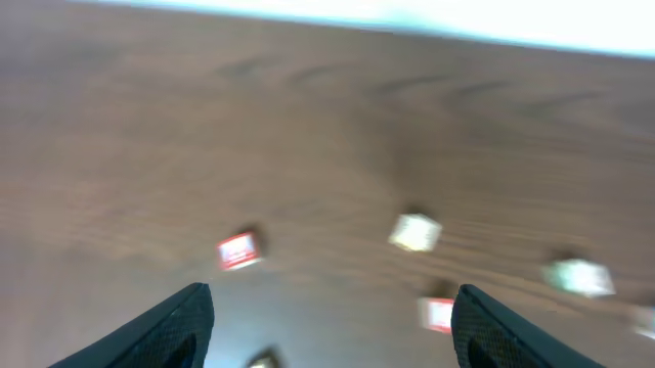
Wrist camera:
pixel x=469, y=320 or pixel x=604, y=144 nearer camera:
pixel x=469, y=320
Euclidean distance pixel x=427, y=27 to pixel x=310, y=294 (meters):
0.39
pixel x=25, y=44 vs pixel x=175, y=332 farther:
pixel x=25, y=44
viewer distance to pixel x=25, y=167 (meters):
0.40
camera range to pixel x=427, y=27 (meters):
0.46
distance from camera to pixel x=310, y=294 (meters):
0.37
